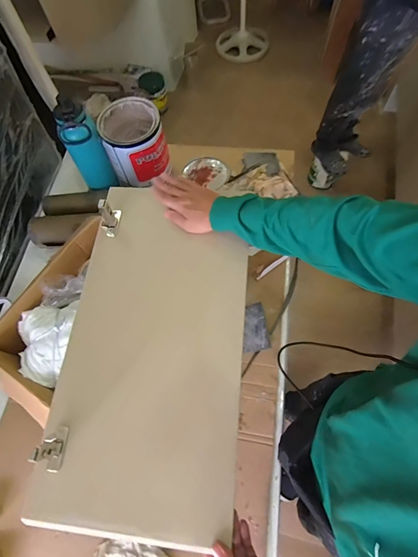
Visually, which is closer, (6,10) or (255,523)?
(255,523)

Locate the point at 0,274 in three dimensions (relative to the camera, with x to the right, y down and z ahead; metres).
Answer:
(-0.561, -0.011, 0.828)

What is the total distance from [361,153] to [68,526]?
1.851m

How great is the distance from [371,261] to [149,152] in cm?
61.0

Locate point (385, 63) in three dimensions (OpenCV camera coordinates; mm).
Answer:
(642, -784, 1121)

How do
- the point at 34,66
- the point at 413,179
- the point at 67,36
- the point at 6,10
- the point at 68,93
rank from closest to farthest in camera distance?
the point at 6,10 → the point at 34,66 → the point at 413,179 → the point at 67,36 → the point at 68,93

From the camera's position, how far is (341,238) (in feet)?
1.468

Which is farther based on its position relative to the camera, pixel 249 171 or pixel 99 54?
pixel 99 54

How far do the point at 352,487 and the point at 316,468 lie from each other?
167mm

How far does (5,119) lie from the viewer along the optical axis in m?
0.730

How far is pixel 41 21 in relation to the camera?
1.444 m

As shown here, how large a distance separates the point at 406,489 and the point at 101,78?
267.7 cm

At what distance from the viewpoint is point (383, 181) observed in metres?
1.715

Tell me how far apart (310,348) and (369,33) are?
1235mm

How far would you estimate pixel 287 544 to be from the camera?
1138 millimetres

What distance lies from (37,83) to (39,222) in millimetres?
398

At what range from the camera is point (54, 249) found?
856 millimetres

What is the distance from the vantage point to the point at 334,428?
49.4 centimetres

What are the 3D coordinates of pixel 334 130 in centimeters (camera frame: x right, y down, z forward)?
(63.5, -75.0, 156.1)

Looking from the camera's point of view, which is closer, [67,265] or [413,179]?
[67,265]

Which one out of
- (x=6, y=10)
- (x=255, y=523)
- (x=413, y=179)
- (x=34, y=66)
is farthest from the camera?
(x=413, y=179)

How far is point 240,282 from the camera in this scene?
53.8 cm

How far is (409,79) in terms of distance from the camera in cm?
121.7
